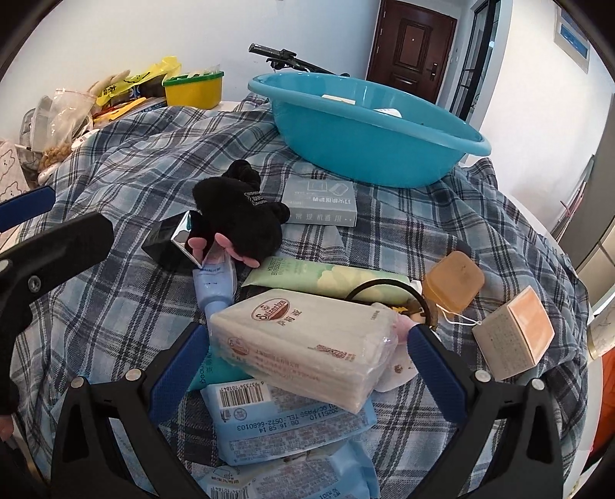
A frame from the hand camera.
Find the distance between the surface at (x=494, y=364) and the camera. Looks like 11.9 centimetres.
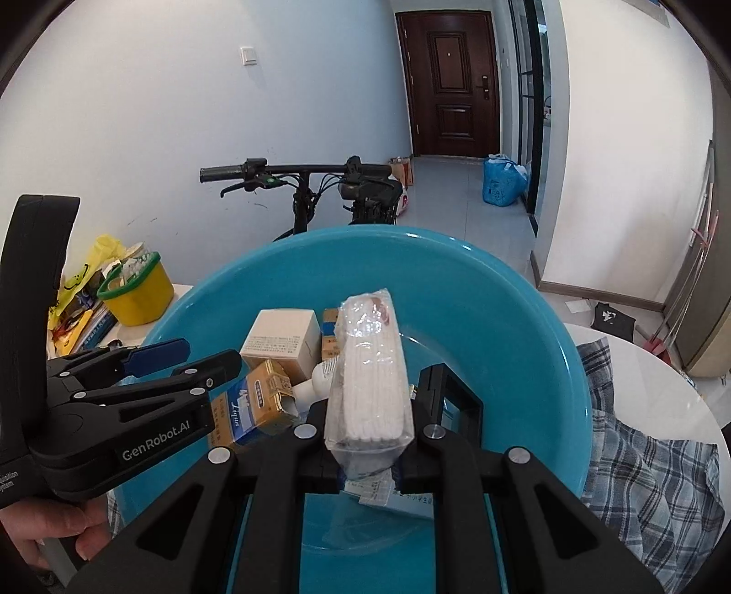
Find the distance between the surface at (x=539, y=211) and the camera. Looks like 186.3 centimetres.
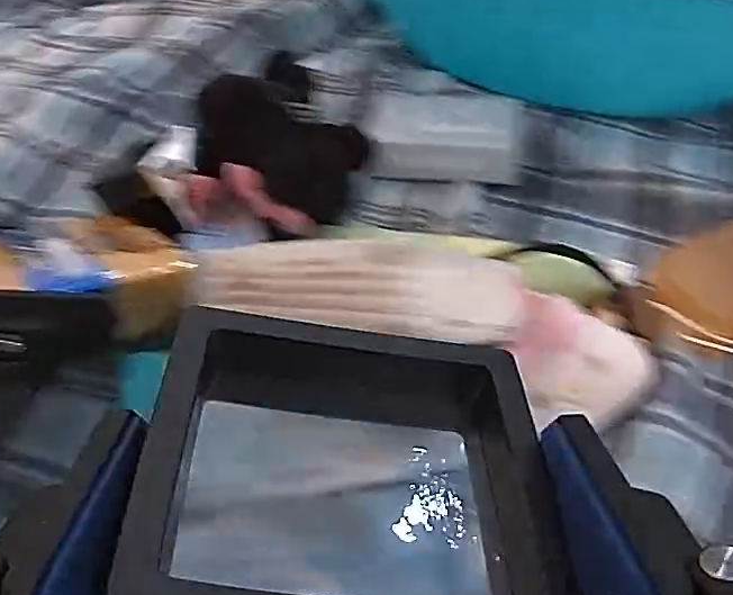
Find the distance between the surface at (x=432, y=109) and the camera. Looks like 29.5 centimetres.
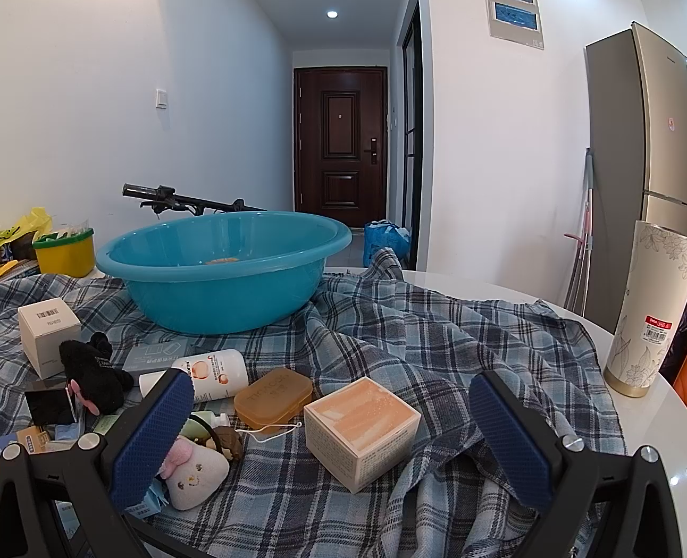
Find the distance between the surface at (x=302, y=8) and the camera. Looks like 230.1 centimetres.
